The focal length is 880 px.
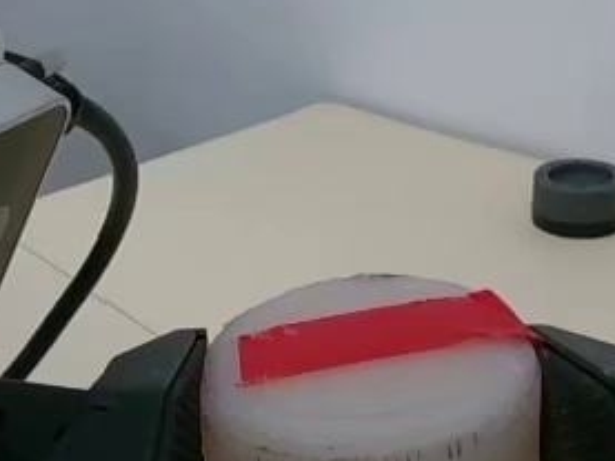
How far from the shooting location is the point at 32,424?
5.10 inches

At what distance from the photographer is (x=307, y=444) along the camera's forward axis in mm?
85

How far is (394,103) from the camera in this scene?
841 millimetres

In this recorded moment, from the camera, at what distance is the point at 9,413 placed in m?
0.13

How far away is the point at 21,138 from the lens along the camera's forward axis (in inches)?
4.12

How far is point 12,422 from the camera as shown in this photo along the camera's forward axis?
13.0cm

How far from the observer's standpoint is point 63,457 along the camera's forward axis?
0.228ft

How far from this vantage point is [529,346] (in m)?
0.09

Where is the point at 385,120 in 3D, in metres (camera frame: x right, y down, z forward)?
(0.071, -0.101, 0.828)

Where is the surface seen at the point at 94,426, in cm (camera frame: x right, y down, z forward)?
(-1.8, 1.7, 7.4)

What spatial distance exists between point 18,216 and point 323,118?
2.400 ft

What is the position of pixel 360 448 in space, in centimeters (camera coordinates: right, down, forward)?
(0.5, 2.1, 8.3)

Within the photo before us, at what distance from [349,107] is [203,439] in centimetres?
78.0

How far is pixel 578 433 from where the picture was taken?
0.274ft
